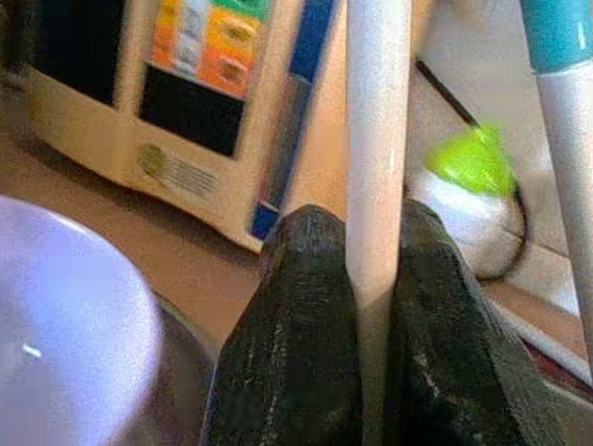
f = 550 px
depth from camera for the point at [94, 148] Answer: From the lens, the point at [94, 148] is about 0.325 metres away.
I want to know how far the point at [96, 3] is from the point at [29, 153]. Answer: The Euclidean distance from the point at [96, 3] to the point at [29, 153] measures 0.121 metres.
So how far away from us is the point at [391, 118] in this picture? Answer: The point at [391, 118] appears at a camera distance of 0.066 metres.
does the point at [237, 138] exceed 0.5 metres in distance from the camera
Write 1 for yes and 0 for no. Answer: 0
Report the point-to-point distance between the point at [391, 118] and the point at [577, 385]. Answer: The direct distance between the point at [391, 118] and the point at [577, 385] works out to 0.306 metres.
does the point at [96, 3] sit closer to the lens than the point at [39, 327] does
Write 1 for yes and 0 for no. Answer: 0
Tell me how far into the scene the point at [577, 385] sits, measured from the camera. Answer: Looking through the camera, the point at [577, 385] is about 0.312 metres away.
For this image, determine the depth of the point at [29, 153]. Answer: The point at [29, 153] lies at roughly 0.364 metres from the camera.
